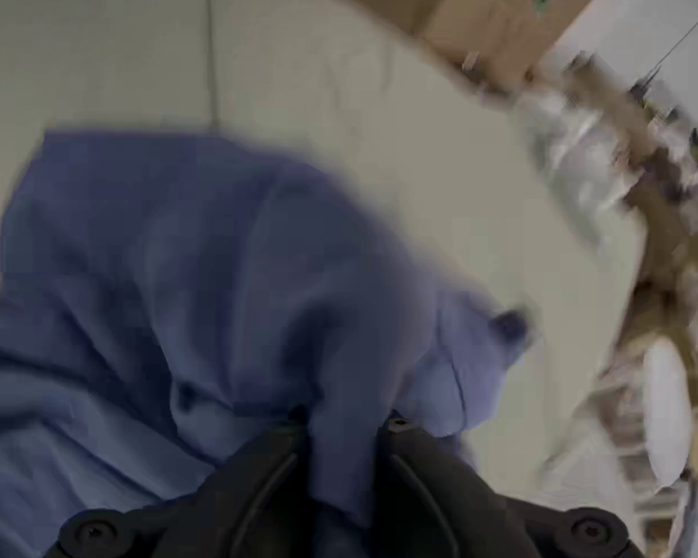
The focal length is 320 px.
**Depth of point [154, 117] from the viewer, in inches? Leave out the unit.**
7.9

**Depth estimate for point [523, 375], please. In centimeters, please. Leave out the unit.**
23.6

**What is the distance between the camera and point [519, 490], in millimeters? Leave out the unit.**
185

